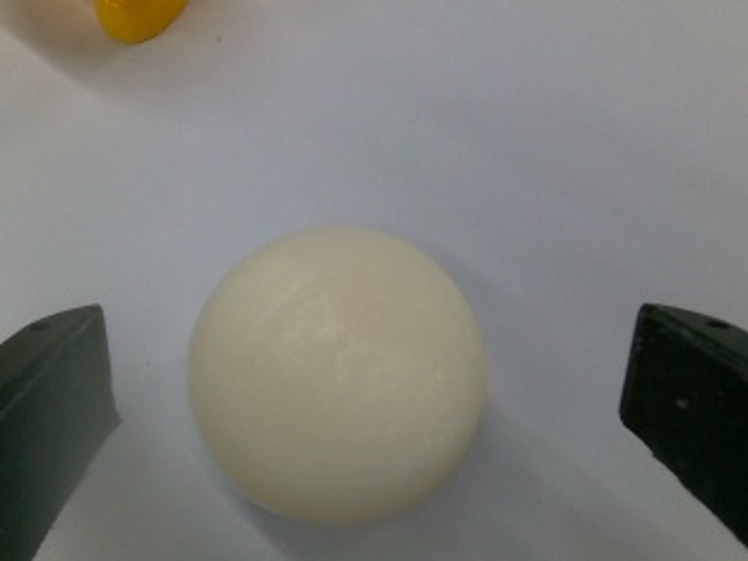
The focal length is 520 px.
the ball physical width (m):
0.062
the ball depth value (m):
0.105
